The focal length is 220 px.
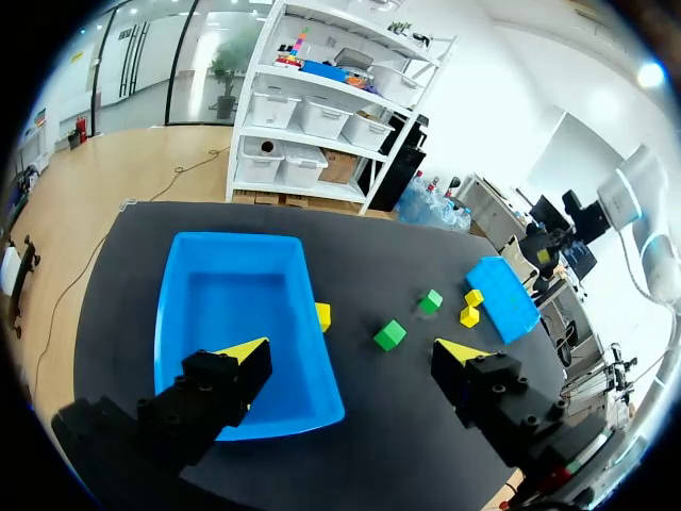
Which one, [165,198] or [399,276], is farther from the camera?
[165,198]

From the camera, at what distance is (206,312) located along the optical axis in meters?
0.239

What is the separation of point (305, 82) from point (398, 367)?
73.35 inches

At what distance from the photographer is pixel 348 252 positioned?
42.4cm

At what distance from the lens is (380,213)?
2.074 m

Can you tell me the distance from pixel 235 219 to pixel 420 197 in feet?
5.906

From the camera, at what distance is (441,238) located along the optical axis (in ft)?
2.071

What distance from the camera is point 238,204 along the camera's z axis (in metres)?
0.392

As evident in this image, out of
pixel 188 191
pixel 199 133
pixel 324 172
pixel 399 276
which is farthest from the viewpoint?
pixel 199 133

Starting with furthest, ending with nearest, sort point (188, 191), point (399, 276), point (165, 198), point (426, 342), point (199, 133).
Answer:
point (199, 133) > point (188, 191) > point (165, 198) > point (399, 276) > point (426, 342)

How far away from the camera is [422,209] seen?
73.78 inches

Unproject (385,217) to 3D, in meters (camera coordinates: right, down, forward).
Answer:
(0.324, -0.399, 2.055)

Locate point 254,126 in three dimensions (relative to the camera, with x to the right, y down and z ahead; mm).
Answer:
(-601, -838, 1125)

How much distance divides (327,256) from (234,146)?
1253 millimetres

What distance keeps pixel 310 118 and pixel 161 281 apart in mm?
1326

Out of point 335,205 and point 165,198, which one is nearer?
point 165,198

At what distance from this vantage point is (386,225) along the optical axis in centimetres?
55.0

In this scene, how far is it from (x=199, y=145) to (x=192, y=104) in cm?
73.8

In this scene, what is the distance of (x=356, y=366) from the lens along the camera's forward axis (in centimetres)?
27.9

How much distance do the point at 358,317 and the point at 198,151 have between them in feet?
7.393

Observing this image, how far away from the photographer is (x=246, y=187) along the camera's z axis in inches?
54.39

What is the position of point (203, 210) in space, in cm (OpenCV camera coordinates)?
(-27.4, -9.3, 34.6)

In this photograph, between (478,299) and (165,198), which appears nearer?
(478,299)
